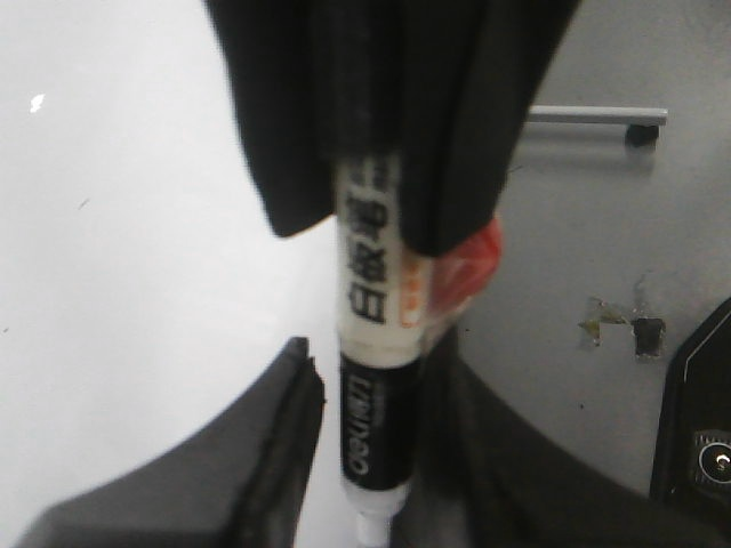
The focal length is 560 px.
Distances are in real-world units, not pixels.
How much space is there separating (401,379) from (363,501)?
1.24 inches

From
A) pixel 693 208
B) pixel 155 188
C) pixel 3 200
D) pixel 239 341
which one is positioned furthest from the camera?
pixel 693 208

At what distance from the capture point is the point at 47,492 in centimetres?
28.6

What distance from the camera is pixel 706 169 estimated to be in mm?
1094

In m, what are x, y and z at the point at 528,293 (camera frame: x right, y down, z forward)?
(0.328, 0.092, 1.137)

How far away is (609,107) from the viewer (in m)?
1.125

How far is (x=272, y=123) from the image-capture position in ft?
0.221

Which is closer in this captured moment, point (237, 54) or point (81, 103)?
point (237, 54)

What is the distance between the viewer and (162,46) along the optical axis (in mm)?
319

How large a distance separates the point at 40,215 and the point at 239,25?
27.1cm

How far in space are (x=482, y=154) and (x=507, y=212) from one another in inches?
46.93

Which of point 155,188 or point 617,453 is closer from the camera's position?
point 155,188

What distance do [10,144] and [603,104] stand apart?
1.203 m

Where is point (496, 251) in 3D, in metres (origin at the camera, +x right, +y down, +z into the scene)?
(0.020, 0.000, 0.088)

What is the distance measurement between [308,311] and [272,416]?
285 millimetres

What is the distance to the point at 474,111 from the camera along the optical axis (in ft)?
0.211

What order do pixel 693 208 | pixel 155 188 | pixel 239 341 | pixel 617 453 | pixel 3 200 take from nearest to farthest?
pixel 3 200
pixel 155 188
pixel 239 341
pixel 617 453
pixel 693 208

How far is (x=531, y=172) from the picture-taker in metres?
1.237

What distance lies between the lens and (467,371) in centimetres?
10.1

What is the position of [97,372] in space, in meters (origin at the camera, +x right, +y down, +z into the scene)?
(-0.144, 0.066, 0.302)

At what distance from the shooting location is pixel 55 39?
0.290 m

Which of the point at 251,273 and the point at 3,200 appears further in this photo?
the point at 251,273
